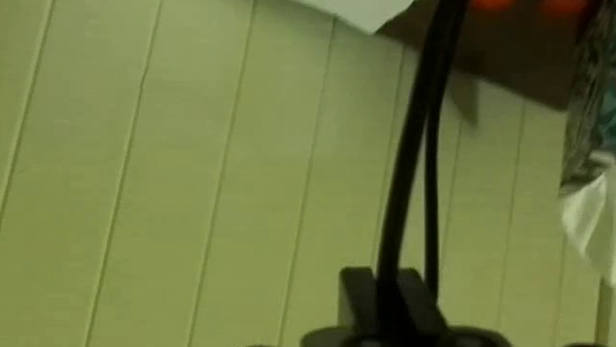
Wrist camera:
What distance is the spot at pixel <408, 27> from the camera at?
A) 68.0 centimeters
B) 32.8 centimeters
A
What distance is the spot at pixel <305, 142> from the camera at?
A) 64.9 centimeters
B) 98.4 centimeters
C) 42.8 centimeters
A
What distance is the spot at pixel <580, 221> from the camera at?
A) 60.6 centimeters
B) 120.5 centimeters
A
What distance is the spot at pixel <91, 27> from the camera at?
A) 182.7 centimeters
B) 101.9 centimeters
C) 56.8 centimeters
C
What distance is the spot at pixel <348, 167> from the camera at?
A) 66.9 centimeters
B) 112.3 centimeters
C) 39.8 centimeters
A
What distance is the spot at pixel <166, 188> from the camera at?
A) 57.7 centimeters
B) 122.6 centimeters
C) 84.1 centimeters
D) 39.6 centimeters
A
